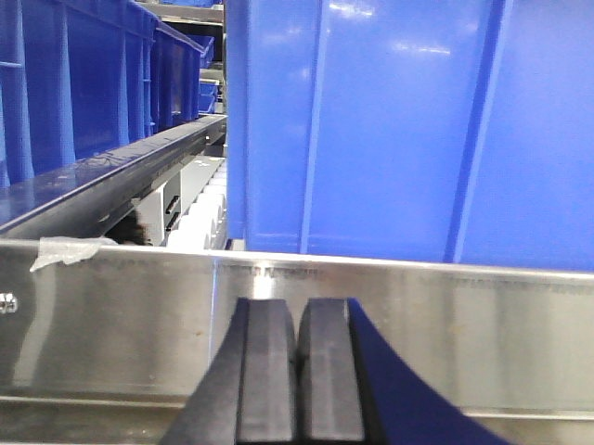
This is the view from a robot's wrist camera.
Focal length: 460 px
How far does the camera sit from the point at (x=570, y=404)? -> About 216 mm.
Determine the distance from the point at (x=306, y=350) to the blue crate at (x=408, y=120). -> About 141 mm apart.
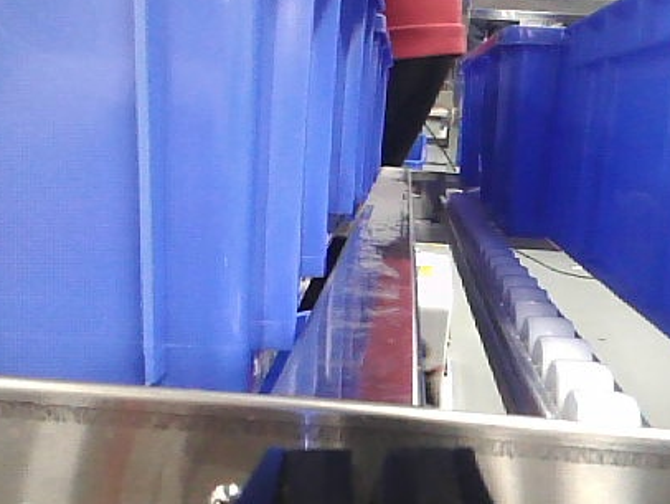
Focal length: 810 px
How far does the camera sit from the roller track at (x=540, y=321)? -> About 444 mm.
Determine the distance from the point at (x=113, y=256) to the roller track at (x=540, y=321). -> About 282 mm apart.
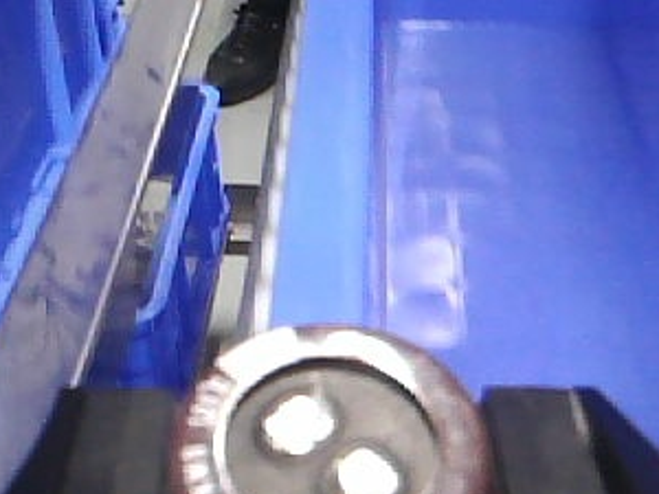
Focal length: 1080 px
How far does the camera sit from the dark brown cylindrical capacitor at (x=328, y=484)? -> About 95 mm.
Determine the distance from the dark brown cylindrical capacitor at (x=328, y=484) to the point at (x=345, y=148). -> About 140 mm apart.
